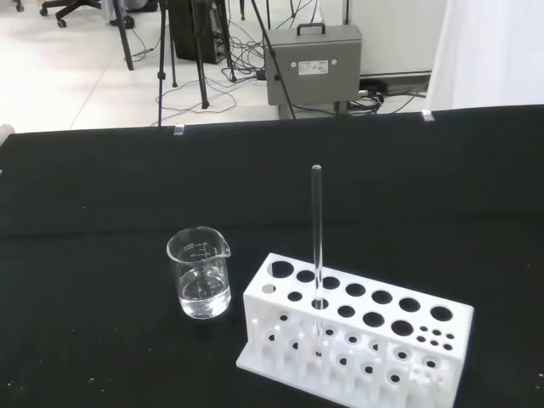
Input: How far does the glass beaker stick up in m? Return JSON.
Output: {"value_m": 0.099}
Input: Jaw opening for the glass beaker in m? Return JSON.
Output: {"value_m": 0.062}
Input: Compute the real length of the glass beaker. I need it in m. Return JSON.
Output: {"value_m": 0.113}
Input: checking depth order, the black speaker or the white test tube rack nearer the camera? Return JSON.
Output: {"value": "white test tube rack"}
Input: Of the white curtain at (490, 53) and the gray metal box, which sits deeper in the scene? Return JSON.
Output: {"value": "gray metal box"}
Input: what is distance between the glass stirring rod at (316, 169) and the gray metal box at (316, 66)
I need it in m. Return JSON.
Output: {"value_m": 2.075}
